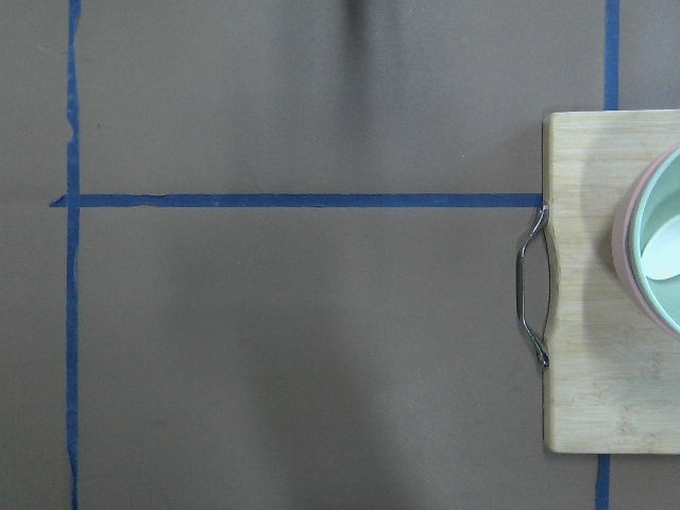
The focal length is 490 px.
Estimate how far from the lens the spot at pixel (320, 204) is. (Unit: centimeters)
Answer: 36.8cm
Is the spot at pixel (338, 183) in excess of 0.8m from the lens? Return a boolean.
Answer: false
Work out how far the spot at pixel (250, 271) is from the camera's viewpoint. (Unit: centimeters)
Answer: 37.3cm
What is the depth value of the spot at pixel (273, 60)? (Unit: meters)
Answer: 0.369m
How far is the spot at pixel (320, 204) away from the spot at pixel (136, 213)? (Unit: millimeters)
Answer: 142mm
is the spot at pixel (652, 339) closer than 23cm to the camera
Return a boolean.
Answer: false
